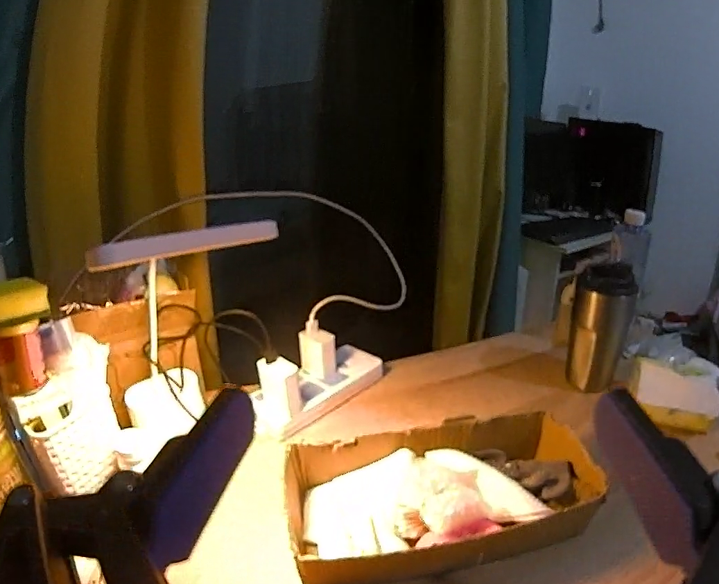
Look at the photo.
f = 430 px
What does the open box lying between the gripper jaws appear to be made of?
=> Brown cardboard
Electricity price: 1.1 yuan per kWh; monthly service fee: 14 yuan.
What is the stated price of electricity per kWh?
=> The stated price of electricity is 1.1 yuan per kWh.
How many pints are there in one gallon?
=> Eight pints
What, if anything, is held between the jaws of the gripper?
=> Nothing
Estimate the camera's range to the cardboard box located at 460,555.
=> It's about 27.5 centimeters away.
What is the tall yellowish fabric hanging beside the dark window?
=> Curtain
